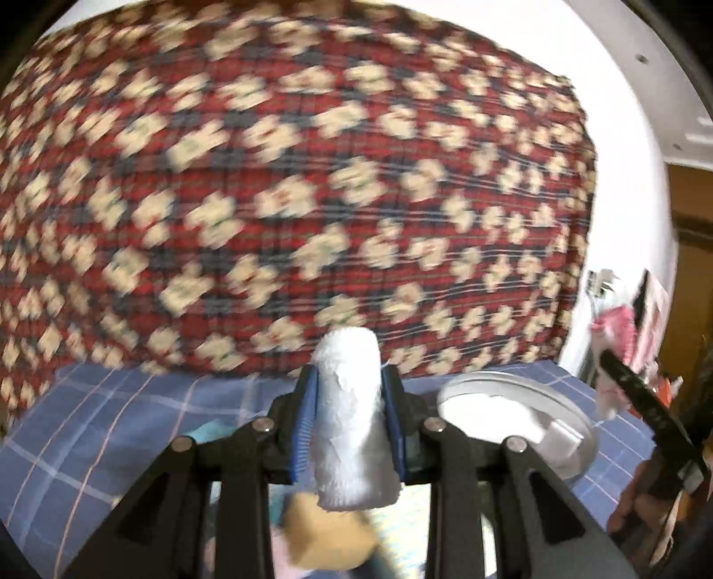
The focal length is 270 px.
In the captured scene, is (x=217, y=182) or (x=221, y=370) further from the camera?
(x=221, y=370)

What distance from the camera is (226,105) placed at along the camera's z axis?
0.290 metres

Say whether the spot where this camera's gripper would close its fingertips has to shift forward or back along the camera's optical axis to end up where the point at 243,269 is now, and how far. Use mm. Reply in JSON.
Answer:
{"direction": "forward", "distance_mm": 227}

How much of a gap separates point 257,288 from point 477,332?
45.7cm

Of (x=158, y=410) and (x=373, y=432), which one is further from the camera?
(x=158, y=410)

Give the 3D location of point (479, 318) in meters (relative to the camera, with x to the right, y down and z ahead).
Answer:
(0.281, 0.029, 0.539)

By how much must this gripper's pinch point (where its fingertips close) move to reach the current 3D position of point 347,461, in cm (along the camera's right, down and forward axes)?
(0.0, 2.3, -4.2)

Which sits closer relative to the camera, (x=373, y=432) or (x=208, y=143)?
(x=373, y=432)

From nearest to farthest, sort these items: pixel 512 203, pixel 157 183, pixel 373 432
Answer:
pixel 373 432 < pixel 157 183 < pixel 512 203

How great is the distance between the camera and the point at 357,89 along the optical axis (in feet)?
1.121

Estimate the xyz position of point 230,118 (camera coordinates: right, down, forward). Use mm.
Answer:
(-169, -266, 295)

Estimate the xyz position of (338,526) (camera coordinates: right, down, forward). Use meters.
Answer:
(-0.008, 0.166, 0.154)

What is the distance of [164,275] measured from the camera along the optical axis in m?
0.326

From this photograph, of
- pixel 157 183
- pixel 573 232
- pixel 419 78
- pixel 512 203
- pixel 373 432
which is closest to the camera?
pixel 373 432

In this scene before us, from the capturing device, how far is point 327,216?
36.9cm

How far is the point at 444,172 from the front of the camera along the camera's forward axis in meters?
0.398

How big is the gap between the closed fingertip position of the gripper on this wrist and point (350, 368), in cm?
1.9

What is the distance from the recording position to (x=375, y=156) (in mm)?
361

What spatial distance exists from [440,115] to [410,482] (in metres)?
0.514

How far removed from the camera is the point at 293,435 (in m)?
0.074

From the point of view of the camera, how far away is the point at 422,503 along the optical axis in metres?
0.178

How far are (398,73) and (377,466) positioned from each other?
0.539m

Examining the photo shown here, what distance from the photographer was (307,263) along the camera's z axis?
0.384m

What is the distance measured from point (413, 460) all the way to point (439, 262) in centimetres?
43.0

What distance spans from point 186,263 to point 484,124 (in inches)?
22.31

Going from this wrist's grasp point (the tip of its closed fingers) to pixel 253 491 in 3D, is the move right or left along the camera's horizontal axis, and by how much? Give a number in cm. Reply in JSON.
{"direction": "left", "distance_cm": 2.2}

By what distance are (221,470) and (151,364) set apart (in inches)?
17.26
